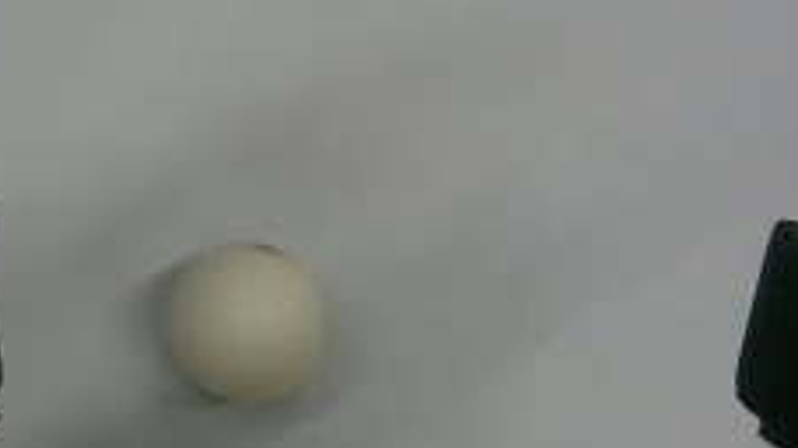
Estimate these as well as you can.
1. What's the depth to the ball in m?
0.180
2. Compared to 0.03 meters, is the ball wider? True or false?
true
